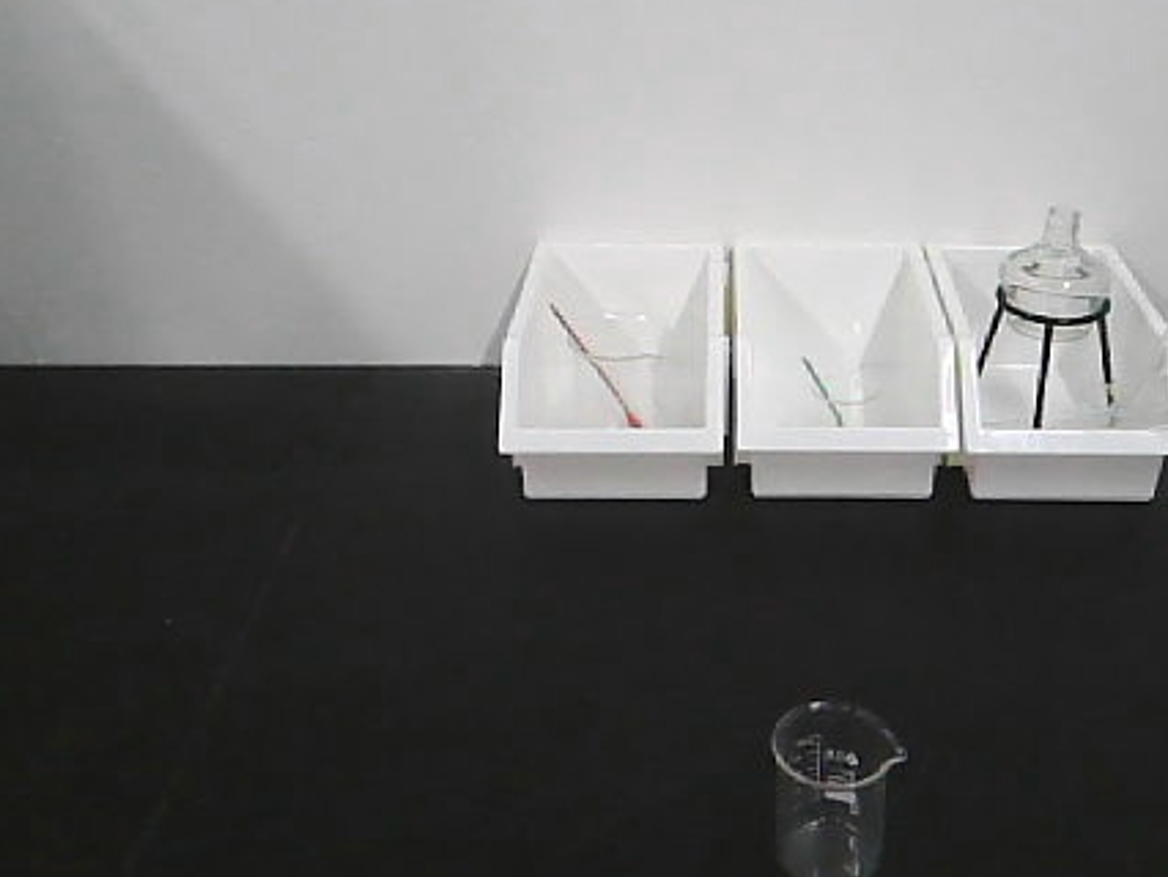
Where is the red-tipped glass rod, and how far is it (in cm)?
(629, 412), 106.3 cm
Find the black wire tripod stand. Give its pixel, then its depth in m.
(1098, 316), 1.045 m
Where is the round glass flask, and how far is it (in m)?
(1056, 291), 0.967 m
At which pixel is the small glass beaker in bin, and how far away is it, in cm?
(626, 338), 111.4 cm
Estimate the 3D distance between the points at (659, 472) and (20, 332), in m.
0.590
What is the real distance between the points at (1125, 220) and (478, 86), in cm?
52.9
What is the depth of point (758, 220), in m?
1.103
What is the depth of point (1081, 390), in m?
1.106
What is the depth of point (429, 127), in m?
1.062
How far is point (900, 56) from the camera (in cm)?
104.3
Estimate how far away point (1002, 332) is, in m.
1.114
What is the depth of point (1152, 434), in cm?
93.1
